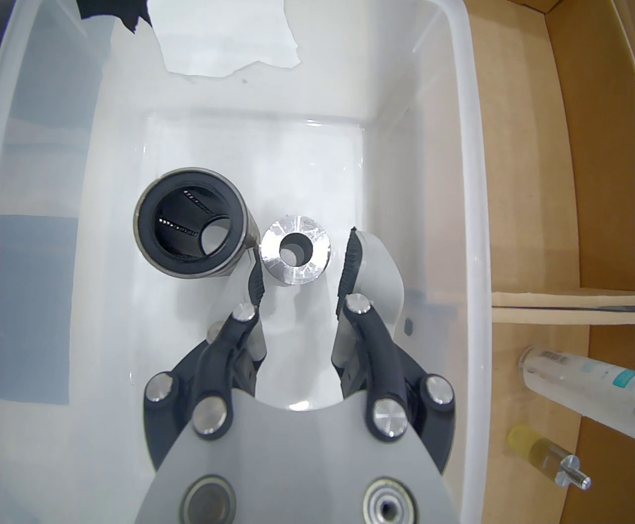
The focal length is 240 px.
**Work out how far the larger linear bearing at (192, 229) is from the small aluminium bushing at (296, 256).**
The Euclidean distance from the larger linear bearing at (192, 229) to the small aluminium bushing at (296, 256) measures 0.065 metres.

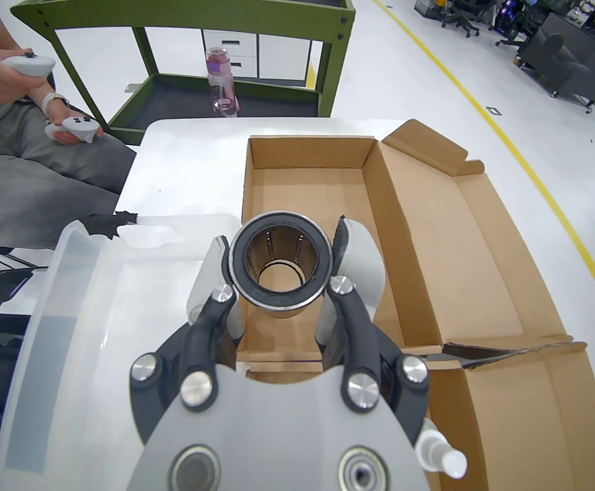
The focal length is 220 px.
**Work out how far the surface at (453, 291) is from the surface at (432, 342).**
The Euclidean distance from the surface at (453, 291) to the surface at (432, 342) measures 0.073 metres.

